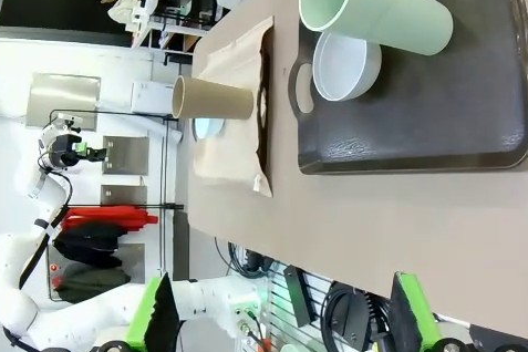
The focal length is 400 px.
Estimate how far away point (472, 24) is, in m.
0.376
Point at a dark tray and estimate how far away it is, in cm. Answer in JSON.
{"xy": [452, 110], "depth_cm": 40.7}
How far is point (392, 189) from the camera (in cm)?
49.5
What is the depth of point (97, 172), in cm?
410.2
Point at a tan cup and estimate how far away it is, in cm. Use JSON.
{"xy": [198, 99], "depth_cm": 76.2}
